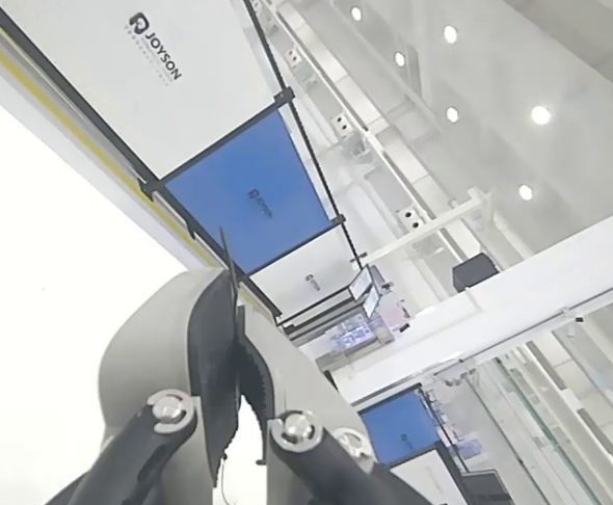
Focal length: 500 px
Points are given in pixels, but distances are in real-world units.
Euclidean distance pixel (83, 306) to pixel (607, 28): 5.22 metres
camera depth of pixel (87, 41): 2.04 metres
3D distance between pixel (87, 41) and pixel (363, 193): 4.57 metres
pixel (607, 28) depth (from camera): 4.49 metres
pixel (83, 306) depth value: 0.38 metres
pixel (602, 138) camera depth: 4.71 metres
